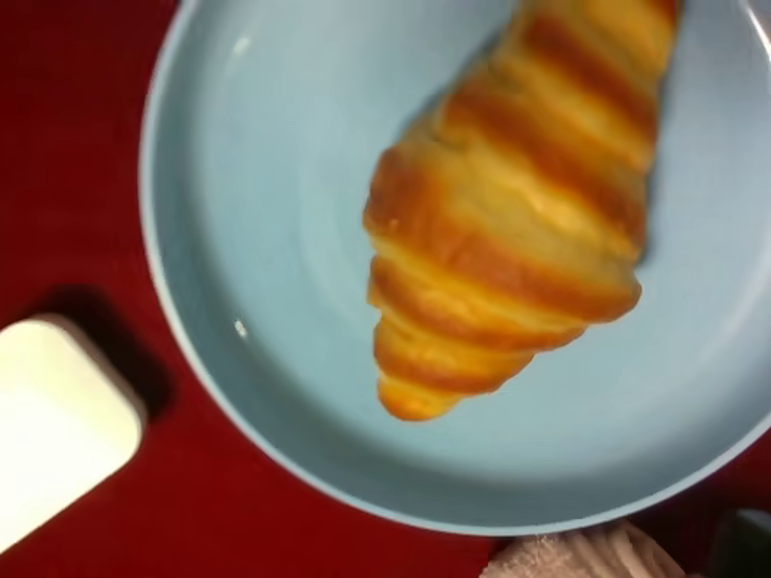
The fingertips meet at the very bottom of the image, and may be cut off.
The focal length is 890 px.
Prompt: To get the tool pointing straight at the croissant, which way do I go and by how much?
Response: Aligning the claw with the croissant in the gripper's frame takes 0.046 m right and 0.025 m up.

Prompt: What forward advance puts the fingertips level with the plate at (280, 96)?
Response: Along the gripper's pointing direction, the plate lies ahead of the fingertips by 0.188 m.

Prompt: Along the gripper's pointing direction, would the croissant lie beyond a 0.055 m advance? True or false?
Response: True

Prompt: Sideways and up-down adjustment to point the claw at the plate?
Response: Pointing the fingers straight at the plate calls for a shift of 0.010 m left and 0.042 m up.

